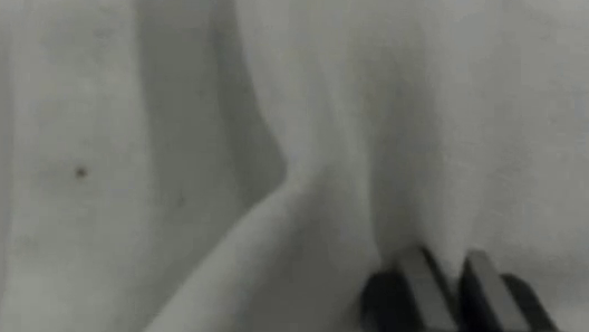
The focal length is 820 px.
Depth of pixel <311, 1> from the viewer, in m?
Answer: 0.164 metres.
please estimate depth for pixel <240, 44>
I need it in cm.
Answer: 16.7 centimetres.
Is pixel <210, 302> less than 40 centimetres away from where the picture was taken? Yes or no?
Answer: Yes.
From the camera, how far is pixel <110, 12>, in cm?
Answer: 16.2 centimetres.
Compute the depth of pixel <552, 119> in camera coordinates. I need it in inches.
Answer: 6.5 inches.
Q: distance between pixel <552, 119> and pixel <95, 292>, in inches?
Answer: 3.9 inches.
